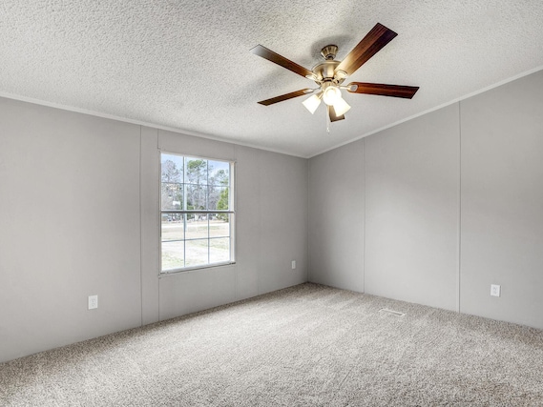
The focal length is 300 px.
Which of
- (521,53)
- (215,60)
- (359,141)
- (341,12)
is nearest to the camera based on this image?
(341,12)

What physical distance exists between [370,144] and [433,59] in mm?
1786

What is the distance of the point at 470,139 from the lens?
3464 millimetres

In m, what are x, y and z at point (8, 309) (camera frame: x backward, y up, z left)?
(-2.43, -0.84, 2.10)

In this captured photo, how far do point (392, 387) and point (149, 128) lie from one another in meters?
3.21

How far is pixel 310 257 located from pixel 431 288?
6.29 feet

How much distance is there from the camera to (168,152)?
344 cm

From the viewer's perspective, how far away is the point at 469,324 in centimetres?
317

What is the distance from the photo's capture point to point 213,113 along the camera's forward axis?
3151mm

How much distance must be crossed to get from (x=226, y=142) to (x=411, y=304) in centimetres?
315

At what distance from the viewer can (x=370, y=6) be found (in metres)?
1.88

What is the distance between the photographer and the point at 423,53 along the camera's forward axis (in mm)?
2476

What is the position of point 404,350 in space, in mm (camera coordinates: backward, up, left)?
(-2624, -1273, -1149)

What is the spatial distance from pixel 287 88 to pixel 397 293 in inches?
119

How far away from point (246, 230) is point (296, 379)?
2.26 meters

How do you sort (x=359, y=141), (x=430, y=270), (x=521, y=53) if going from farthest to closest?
1. (x=359, y=141)
2. (x=430, y=270)
3. (x=521, y=53)

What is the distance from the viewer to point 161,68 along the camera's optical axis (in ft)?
7.40

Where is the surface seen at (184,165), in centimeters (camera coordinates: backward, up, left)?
(-359, 45, 102)

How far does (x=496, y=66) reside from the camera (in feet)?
9.35

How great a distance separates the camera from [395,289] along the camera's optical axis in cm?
407

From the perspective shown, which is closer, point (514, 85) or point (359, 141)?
point (514, 85)

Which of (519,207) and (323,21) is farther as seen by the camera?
(519,207)

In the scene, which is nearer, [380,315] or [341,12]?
[341,12]
